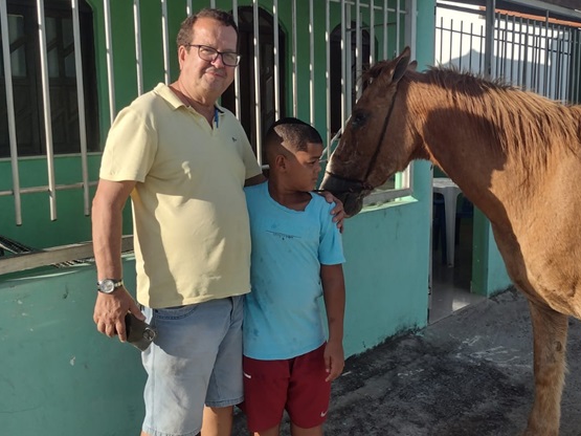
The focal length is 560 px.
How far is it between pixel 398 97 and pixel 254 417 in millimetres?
1493

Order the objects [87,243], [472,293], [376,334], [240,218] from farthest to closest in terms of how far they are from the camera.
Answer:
[472,293]
[376,334]
[87,243]
[240,218]

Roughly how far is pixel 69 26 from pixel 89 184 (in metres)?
2.38

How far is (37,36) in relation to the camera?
4138mm

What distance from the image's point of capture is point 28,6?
3993mm

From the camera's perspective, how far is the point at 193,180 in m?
1.79

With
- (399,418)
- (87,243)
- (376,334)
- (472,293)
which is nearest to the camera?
(87,243)

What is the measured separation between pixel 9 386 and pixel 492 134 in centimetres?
225

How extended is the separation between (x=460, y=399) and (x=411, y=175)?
5.41 ft

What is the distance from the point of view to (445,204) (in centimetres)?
624

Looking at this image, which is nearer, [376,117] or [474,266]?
[376,117]

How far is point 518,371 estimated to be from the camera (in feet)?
12.2

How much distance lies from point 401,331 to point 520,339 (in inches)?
36.6

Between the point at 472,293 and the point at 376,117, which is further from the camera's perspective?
the point at 472,293

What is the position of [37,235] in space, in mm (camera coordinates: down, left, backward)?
(124, 1819, -4055)

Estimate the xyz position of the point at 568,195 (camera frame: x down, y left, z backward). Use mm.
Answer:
(-94, -1156, -2334)

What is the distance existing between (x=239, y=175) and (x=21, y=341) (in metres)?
1.13

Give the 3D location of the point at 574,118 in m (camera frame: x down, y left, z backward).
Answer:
(-0.43, -1.24, -2.46)

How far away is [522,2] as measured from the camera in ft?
16.8

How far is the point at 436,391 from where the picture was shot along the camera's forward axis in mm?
3428

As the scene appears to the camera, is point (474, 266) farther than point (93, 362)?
Yes

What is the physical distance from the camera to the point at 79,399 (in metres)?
2.46

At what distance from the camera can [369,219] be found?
3882 mm
